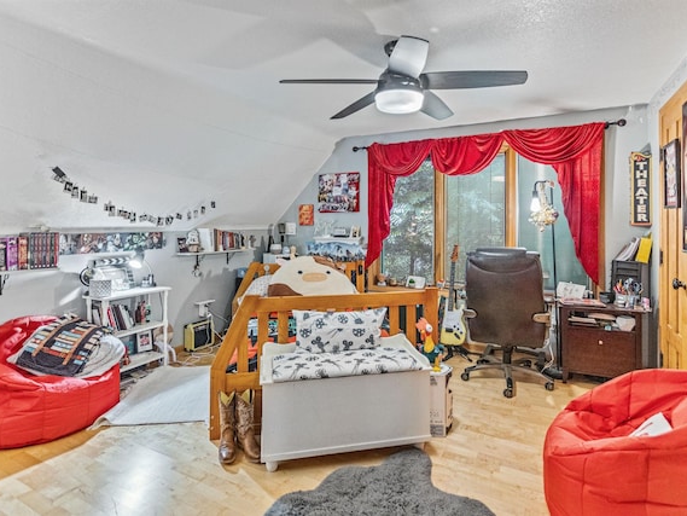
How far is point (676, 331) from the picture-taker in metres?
2.79

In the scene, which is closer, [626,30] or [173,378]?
[626,30]

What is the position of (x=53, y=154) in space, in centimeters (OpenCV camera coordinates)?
(-184, -66, 277)

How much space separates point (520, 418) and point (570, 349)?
96 cm

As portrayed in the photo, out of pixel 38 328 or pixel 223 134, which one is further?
pixel 223 134

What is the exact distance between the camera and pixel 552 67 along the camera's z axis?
2.74 metres

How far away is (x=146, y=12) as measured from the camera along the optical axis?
1.99 m

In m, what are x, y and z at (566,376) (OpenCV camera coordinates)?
(1.84, 0.97, 3.51)

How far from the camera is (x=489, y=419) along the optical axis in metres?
2.85

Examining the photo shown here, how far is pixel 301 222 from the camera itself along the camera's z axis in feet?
17.6

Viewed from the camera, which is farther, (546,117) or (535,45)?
(546,117)

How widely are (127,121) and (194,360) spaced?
7.54 feet

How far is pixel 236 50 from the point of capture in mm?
2420

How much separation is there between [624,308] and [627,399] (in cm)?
165

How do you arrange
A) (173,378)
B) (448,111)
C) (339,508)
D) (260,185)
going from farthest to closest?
1. (260,185)
2. (173,378)
3. (448,111)
4. (339,508)

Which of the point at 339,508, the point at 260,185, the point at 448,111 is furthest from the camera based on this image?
the point at 260,185

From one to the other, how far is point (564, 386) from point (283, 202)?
140 inches

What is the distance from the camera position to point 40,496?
208 cm

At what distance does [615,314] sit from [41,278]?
174 inches

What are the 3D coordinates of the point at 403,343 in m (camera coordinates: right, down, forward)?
(0.38, 0.54, 2.71)

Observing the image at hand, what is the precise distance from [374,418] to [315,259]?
2331mm

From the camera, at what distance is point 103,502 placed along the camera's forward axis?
2.04 metres

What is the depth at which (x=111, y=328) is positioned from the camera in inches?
139
